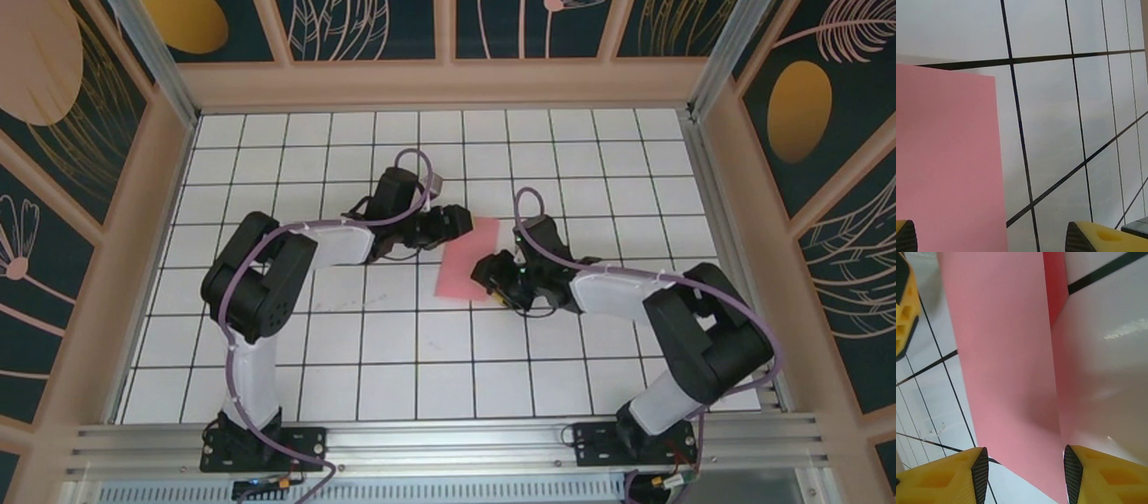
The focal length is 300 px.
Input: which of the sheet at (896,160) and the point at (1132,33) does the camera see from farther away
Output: the point at (1132,33)
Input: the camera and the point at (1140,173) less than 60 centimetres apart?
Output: yes
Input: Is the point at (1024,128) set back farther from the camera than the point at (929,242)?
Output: yes
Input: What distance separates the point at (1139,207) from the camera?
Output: 46.0 centimetres
